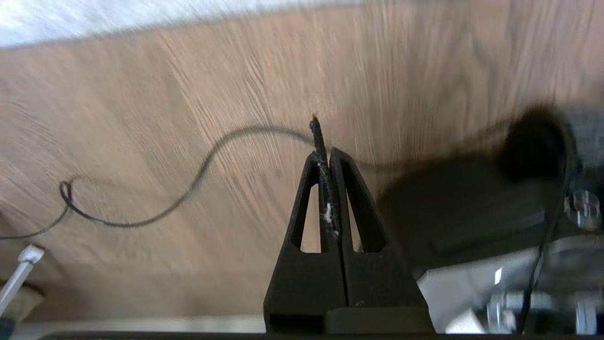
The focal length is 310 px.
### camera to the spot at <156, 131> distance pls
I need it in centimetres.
The depth is 51.4 centimetres.

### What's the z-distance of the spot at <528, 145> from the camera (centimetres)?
About 45.6 centimetres.

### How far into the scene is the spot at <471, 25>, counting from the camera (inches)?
I'd estimate 15.0 inches.

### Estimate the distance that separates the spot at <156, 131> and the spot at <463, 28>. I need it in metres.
That's roughly 0.479 metres.

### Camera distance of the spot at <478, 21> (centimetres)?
37.6 centimetres or so.

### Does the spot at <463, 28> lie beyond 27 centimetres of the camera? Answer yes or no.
Yes

